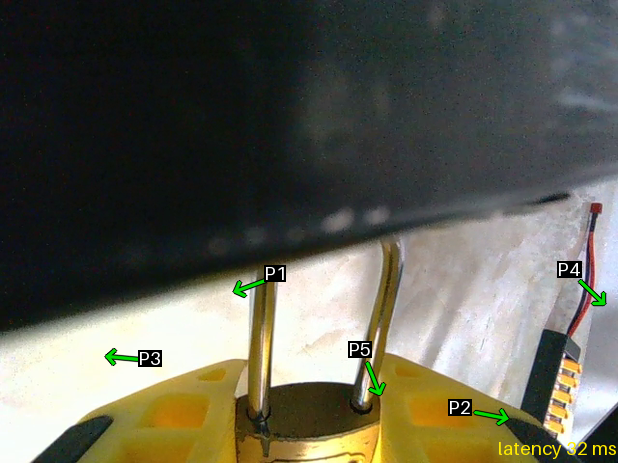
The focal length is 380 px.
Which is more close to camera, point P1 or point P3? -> point P3
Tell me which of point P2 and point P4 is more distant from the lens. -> point P4
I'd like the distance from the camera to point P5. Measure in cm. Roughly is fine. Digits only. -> 7
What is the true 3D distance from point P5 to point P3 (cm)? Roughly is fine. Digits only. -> 7
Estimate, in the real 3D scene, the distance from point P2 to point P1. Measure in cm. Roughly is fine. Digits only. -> 8
